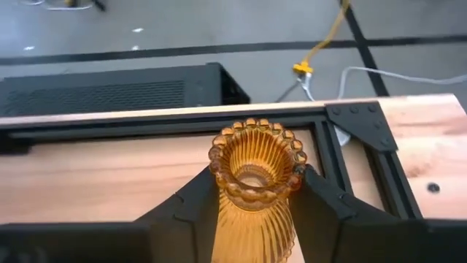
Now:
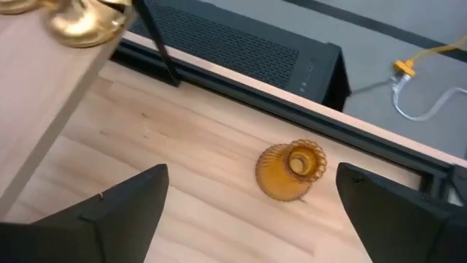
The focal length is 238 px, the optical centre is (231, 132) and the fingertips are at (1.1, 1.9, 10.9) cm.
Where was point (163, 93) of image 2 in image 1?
[11, 168]
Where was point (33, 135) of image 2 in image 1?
out of view
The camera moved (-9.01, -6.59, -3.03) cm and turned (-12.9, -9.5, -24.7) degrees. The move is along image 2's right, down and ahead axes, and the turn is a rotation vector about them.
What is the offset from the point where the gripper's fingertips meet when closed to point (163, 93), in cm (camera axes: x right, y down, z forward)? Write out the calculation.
Match in image 1: (11, 168)
Lens distortion: small
Without the rotation = (11, 168) rotated by (12.9, 9.5, 24.7) degrees = (84, 36)
Parallax in x = 84 - 163 = -79 px
Pixels from centre = 84 - 231 = -147 px
Depth = (focal length × move right - pixels from centre × move ahead) / parallax = (238 × (-9.01) - (-147) × (-3.03)) / (-79) = (-2144.38 - 445.41) / (-79) = -2589.79 / (-79) = 32.8 cm
Right of the camera = (x - centre x) × depth / focal length = (163 - 231) × 32.8 / 238 = -9.4 cm
Down from the camera = (y - centre y) × depth / focal length = (93 - 132) × 32.8 / 238 = -5.4 cm
Offset = (right, down, depth) - fingertips = (-9.4, -5.4, 32.8) - (1.1, 1.9, 10.9) = (-10.5, -7.3, 21.9) cm
Between the fingers? no
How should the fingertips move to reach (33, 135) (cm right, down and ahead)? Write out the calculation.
Match in image 1: out of view, so can't triangulate
Depth by eye ≈ 15.4 cm
Right of the camera ≈ -13.0 cm
Down from the camera ≈ 0.2 cm
Offset = (right, down, depth) - fingertips = (-13.0, 0.2, 15.4) - (1.1, 1.9, 10.9) = (-14.1, -1.7, 4.5) cm
Between the fingers? no
